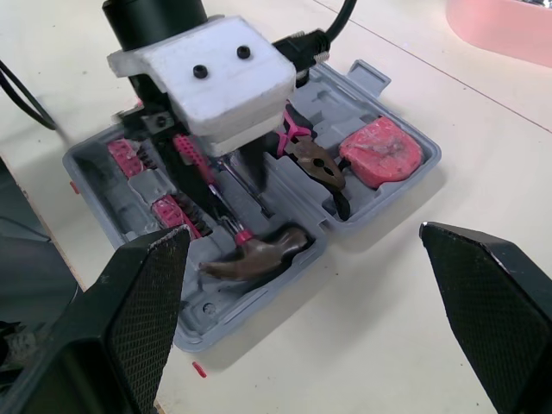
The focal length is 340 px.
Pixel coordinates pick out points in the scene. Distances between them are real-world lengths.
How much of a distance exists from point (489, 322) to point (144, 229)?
222mm

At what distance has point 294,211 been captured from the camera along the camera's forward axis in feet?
0.807

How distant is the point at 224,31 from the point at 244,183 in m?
0.133

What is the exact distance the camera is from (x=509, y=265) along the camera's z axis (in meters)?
0.068

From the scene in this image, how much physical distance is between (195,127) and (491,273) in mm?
103

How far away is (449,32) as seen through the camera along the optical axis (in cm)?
39.7

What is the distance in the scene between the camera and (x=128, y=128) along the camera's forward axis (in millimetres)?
157

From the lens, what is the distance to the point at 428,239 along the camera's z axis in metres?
0.098

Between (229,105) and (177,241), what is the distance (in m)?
0.058

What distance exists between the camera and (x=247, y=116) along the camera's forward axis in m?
0.131

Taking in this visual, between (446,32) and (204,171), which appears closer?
(204,171)

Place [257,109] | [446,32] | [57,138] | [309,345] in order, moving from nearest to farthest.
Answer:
[257,109], [309,345], [57,138], [446,32]

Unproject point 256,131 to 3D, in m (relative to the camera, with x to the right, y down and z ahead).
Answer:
(-0.009, -0.033, 0.146)

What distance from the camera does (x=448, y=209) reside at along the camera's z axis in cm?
26.0

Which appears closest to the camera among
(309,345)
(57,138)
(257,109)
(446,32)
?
(257,109)

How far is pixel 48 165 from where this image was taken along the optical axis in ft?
0.942

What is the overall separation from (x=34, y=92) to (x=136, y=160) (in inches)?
6.59

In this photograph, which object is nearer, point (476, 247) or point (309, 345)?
point (476, 247)

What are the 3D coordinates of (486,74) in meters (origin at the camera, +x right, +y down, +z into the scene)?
(0.225, -0.143, 0.355)

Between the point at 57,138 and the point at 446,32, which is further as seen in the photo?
the point at 446,32

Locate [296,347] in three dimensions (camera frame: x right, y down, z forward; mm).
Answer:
(12, 88, 209)

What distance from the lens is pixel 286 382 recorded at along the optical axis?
20.0 cm

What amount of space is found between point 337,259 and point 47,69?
36.2 centimetres
